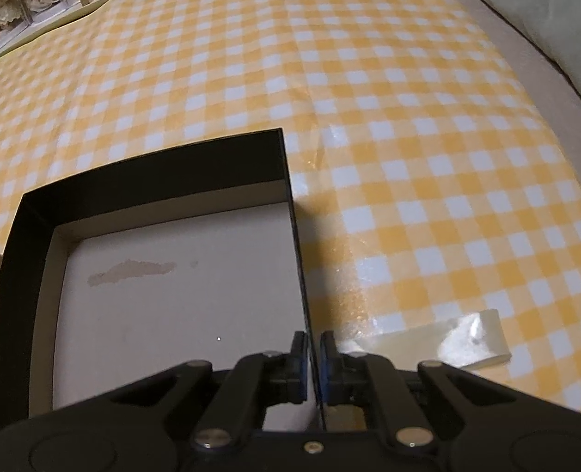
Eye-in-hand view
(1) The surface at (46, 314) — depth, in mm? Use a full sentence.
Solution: The camera sees the surface at (46, 314) at a depth of 203 millimeters.
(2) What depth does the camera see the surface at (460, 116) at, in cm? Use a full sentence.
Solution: The surface at (460, 116) is at a depth of 27.4 centimeters.
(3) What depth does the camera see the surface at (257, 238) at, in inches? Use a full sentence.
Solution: The distance from the camera to the surface at (257, 238) is 9.0 inches.
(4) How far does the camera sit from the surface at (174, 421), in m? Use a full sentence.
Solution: Seen from the camera, the surface at (174, 421) lies at a depth of 0.062 meters.
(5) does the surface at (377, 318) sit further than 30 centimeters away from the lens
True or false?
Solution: false
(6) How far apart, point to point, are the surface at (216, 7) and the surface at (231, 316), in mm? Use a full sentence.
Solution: The surface at (231, 316) lies at a distance from the surface at (216, 7) of about 417 millimeters.
